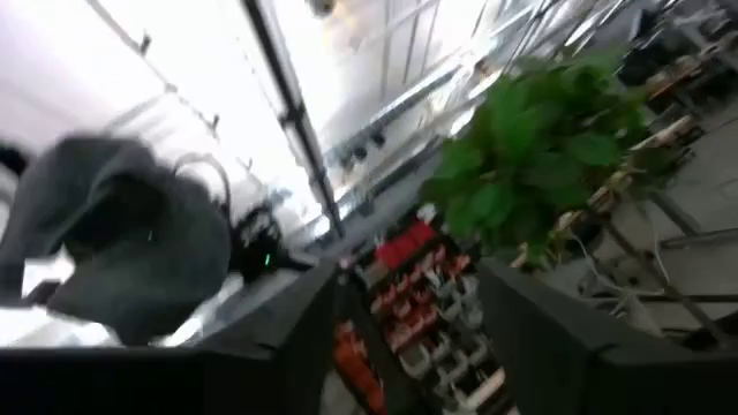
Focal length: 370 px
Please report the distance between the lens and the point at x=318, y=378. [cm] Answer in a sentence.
The camera is separated from the point at x=318, y=378 by 8.2 centimetres.

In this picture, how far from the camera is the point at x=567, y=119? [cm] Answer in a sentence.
Measured from the camera, the point at x=567, y=119 is 27.4 centimetres away.

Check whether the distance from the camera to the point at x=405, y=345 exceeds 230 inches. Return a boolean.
False

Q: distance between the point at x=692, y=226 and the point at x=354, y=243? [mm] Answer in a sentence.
The direct distance between the point at x=692, y=226 and the point at x=354, y=243 works out to 3968 millimetres.

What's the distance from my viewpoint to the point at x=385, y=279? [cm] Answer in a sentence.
The distance between the lens and the point at x=385, y=279 is 267.7 centimetres.

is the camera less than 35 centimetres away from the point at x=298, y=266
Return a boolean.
False

